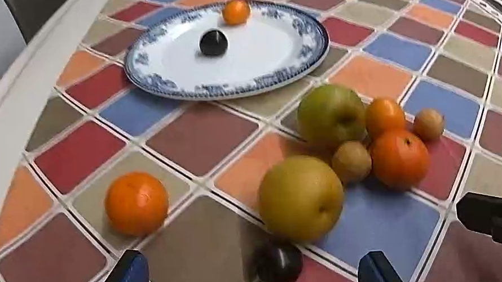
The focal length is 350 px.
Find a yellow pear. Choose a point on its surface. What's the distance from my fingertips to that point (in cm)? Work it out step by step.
Where the fingertips would meet: at (252, 256), depth ≈ 13.1 cm
Yellow pear: at (301, 198), depth ≈ 17.2 cm
Forward = object depth - fingertip depth = 17.2 - 13.1 = 4.1 cm
Right of the fingertips ≈ 2.4 cm
Down from the fingertips ≈ -1.8 cm
Distance = √(forward² + right² + down²) = √(4.1² + 2.4² + (-1.8)²) = 5.1 cm
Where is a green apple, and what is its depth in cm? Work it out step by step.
Location: (331, 116)
Edge pixels: (297, 129), (364, 104)
Size in the image = √((364 - 297)² + (129 - 104)²) = 72 px
True size ≈ 4.9 cm
Depth = focal length · true size / size in the image = 350 · 4.9 / 72 = 23.8 cm
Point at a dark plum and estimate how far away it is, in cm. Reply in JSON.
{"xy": [278, 262], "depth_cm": 17.1}
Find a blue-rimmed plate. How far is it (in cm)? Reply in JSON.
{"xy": [258, 76], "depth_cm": 30.8}
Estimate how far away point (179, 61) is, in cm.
34.6
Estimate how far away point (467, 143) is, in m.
0.247
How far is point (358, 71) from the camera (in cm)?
31.9
